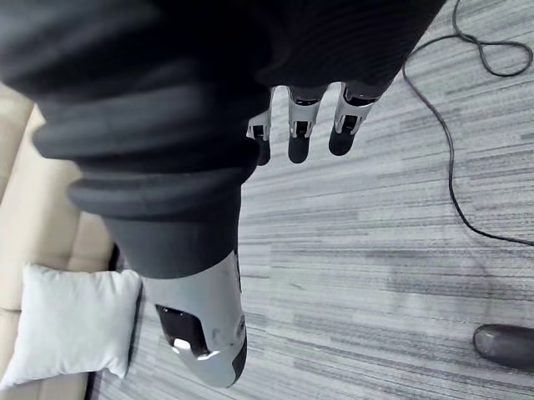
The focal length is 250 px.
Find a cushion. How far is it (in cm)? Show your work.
Location: (78, 314)
Endpoints: (67, 374), (74, 272)
Apparent size = √((74 - 67)² + (374 - 272)²) = 102 px
True size ≈ 38.9 cm
Depth = focal length · true size / apparent size = 250 · 38.9 / 102 = 95.3 cm
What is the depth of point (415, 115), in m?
0.64
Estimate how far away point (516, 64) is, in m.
0.54
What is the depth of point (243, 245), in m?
0.85
